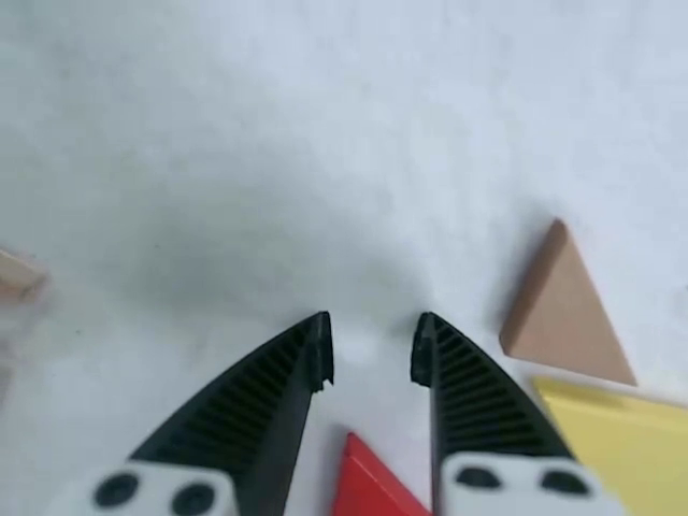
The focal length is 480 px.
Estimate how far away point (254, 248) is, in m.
0.116
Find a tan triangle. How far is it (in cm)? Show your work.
Location: (559, 306)
Edges: (500, 345), (600, 300)
Size in pixels = sqrt((600 - 500)^2 + (345 - 300)^2) = 110 px
Real size ≈ 2.5 cm
Depth = focal length * real size / size in pixels = 480 * 2.5 / 110 = 10.9 cm
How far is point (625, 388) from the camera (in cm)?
12.6
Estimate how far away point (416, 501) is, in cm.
14.8
